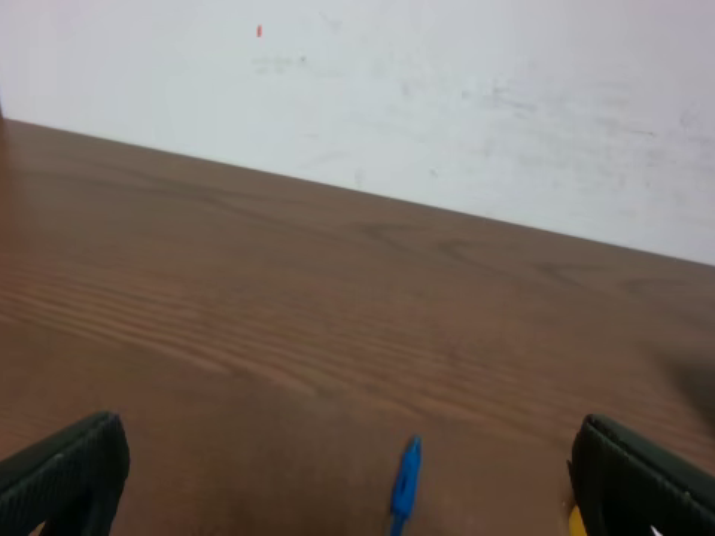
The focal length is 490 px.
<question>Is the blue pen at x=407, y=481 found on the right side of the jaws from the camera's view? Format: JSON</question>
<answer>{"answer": true}</answer>
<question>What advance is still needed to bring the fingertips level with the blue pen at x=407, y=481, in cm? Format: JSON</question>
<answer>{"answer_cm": 12.1}</answer>
